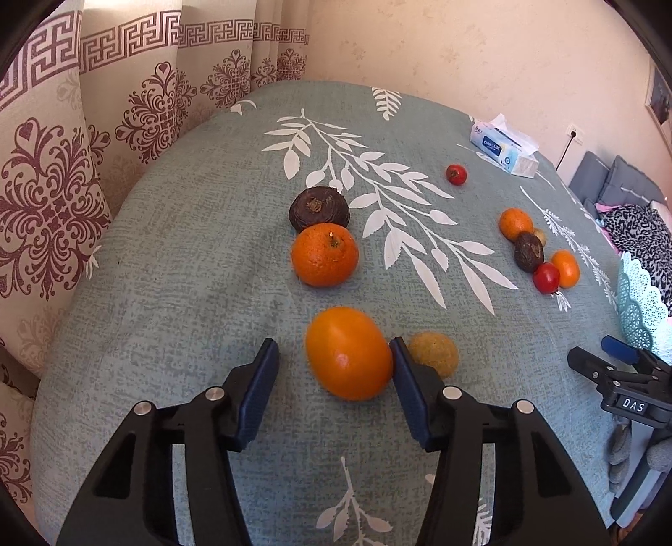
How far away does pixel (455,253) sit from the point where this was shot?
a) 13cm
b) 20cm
b) 20cm
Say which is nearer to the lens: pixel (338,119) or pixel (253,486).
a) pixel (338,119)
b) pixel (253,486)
b) pixel (253,486)
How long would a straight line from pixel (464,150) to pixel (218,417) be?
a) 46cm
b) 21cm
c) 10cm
a) 46cm
